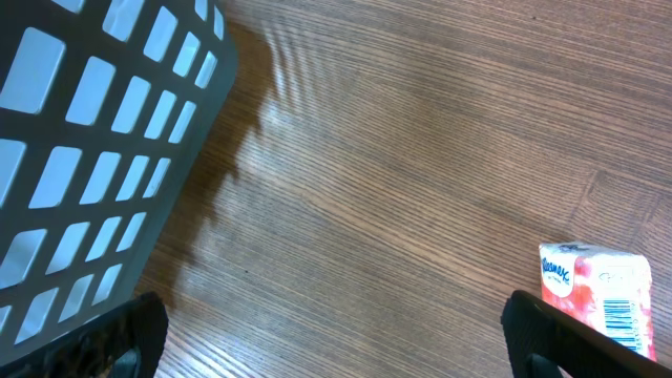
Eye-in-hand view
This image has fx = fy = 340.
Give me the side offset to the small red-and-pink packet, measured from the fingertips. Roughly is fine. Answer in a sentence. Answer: The arm's lateral step to align the jaws with the small red-and-pink packet is 0.13 meters right.
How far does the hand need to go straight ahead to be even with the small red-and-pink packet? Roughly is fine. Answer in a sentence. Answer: For the fingertips to be even with the small red-and-pink packet, the arm must advance 0.06 meters.
